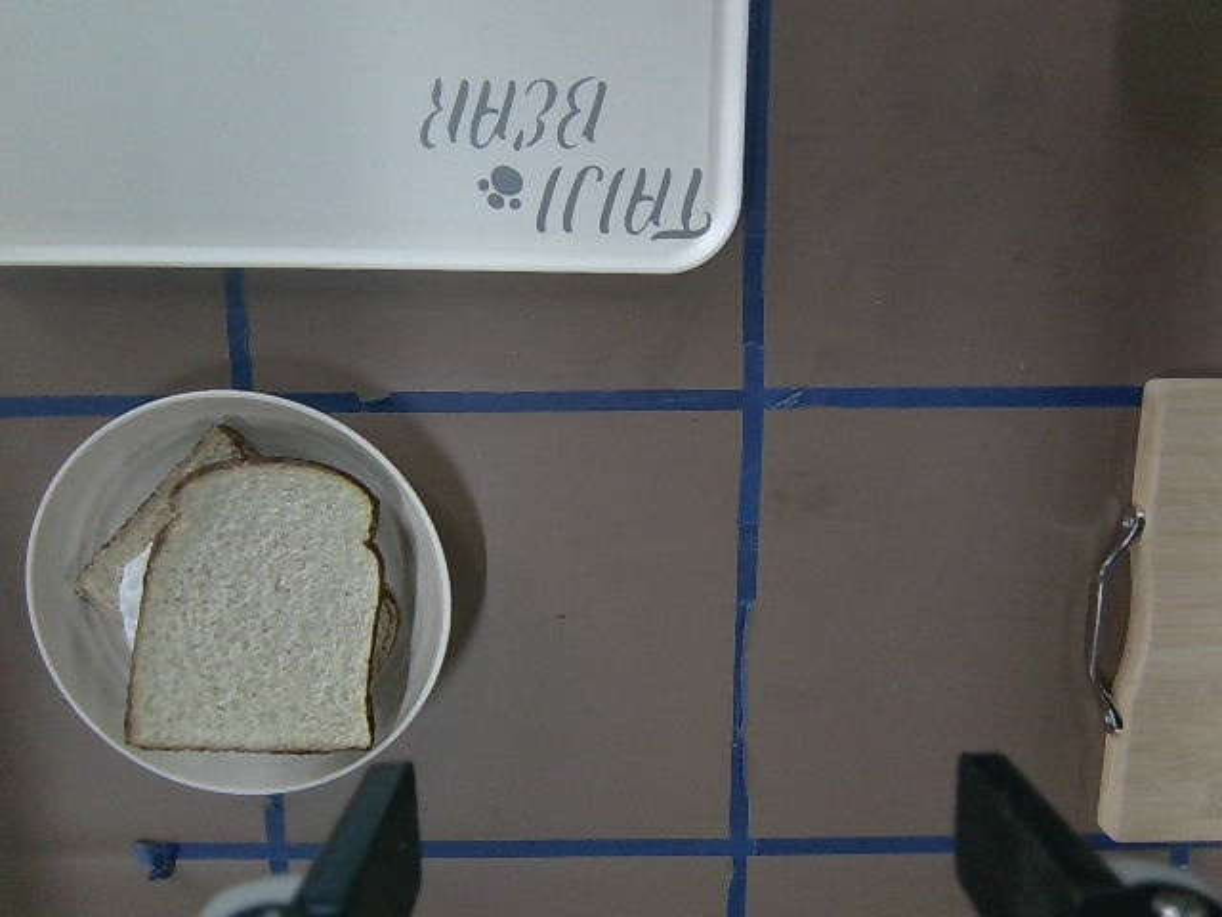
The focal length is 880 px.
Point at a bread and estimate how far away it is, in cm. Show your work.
Position in the image: (252, 654)
Endpoints: (247, 749), (269, 462)
Size in pixels = √((269 - 247)² + (749 - 462)²) = 288 px
True size ≈ 13.2 cm
Distance from the camera = focal length · true size / size in pixels = 880 · 13.2 / 288 = 40.3 cm
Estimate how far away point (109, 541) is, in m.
0.427
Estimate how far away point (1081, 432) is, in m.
0.429
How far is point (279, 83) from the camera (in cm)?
39.7
